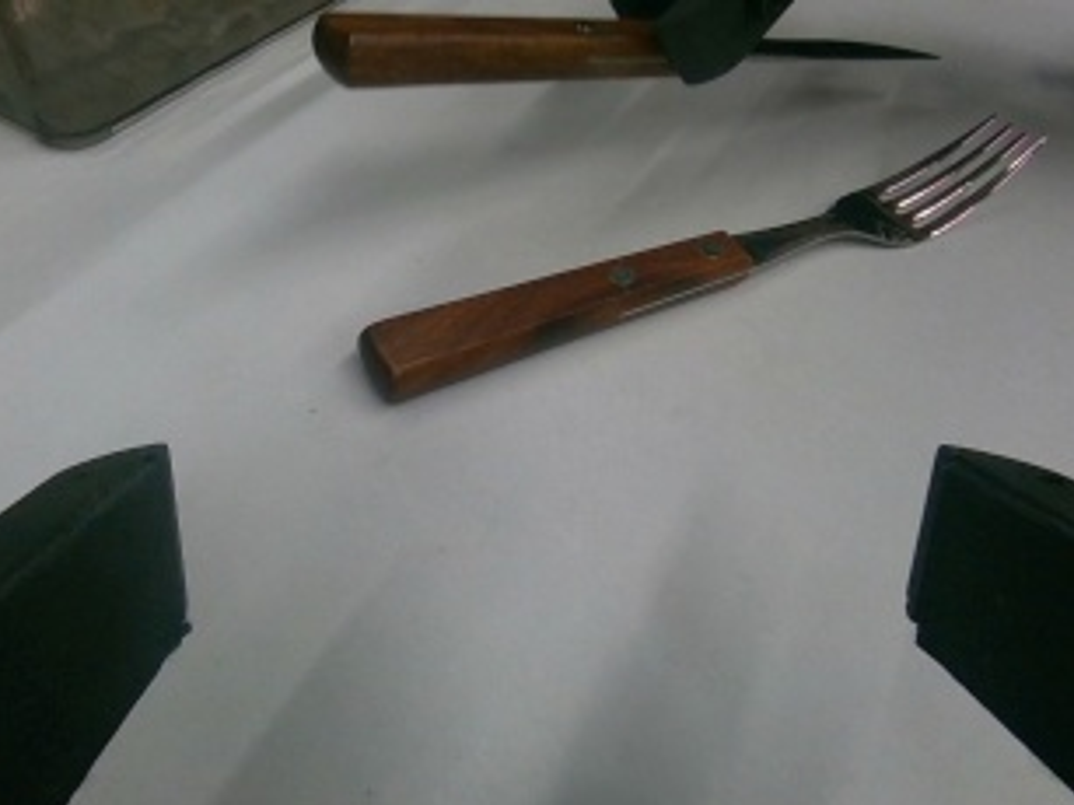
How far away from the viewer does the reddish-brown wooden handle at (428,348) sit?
15.4cm
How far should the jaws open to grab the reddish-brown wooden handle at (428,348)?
1.4cm
